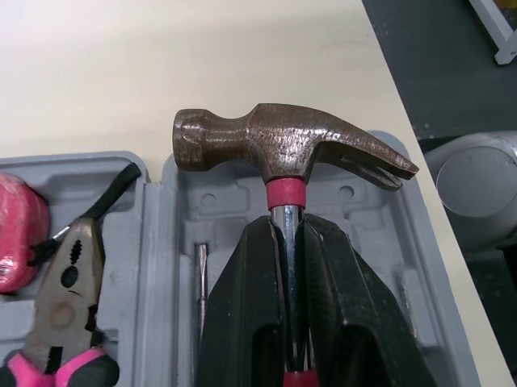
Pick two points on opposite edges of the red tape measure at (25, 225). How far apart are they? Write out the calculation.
Actual size ≈ 4.9 cm
Endpoints: (25, 182), (25, 286)
Size in pixels = 286 - 182 = 104 px
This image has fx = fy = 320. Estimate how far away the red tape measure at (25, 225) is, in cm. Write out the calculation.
Distance from the camera = focal length · actual size / size in pixels = 320 · 4.9 / 104 = 15.1 cm
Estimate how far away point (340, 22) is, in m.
0.218
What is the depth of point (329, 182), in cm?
16.1
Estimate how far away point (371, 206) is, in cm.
15.5
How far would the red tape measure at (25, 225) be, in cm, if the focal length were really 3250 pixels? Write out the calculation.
Distance from the camera = focal length · actual size / size in pixels = 3250 · 4.9 / 104 = 153.1 cm
